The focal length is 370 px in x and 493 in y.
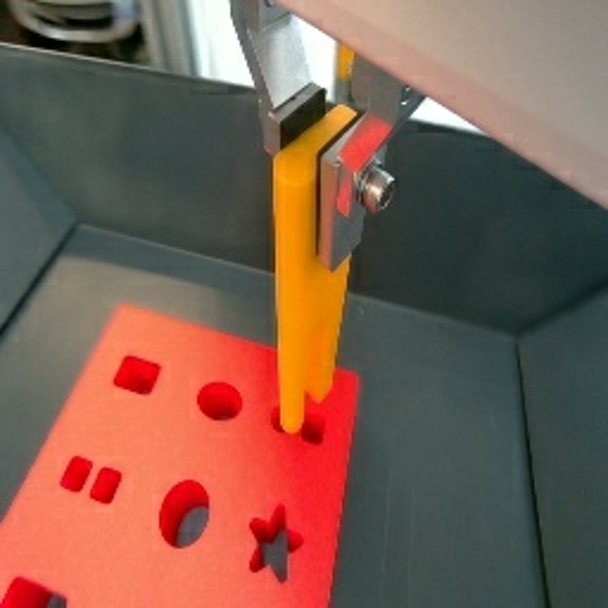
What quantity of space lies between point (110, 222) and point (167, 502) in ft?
0.971

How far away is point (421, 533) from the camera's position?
0.305m

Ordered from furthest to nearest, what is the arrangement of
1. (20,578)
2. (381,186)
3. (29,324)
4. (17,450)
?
(29,324) → (17,450) → (20,578) → (381,186)

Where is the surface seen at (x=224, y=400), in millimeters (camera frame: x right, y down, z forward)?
(-64, 64, 327)

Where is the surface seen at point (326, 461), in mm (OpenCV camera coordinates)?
(22, 91, 282)

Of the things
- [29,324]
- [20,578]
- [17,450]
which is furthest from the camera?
[29,324]

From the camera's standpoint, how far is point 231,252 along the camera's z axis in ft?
1.433

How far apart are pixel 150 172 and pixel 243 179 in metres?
0.107

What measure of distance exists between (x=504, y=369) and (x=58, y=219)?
0.530 meters

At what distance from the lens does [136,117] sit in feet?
1.235

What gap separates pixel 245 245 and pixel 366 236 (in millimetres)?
138

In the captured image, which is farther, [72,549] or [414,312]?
[414,312]

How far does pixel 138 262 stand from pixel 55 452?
0.202m

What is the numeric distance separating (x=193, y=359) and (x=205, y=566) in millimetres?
125

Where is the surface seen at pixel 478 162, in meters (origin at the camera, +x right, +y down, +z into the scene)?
(0.161, -0.094, 0.326)

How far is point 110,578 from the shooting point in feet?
0.794

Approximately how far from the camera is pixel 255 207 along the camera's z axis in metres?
0.403

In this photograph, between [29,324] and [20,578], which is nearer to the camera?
[20,578]

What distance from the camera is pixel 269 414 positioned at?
30.0cm

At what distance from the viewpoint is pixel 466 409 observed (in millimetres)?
360

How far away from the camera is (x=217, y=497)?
0.880 ft

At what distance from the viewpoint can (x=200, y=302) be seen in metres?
0.415
